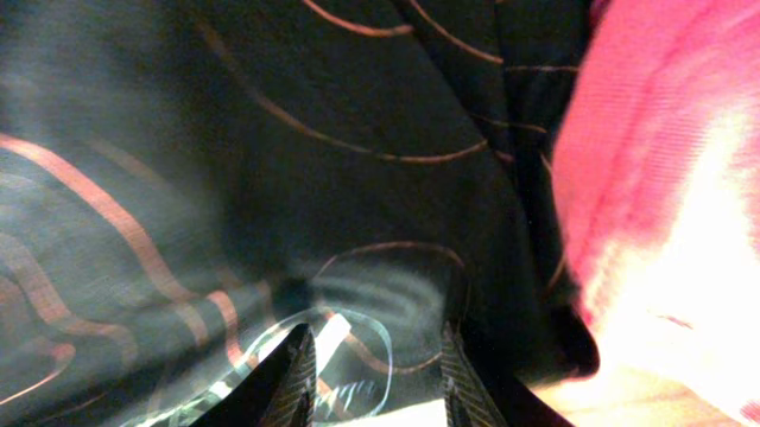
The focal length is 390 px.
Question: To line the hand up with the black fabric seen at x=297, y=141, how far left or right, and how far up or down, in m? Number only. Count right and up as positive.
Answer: (-0.016, +0.052)

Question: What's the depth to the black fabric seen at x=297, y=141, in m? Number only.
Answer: 0.077

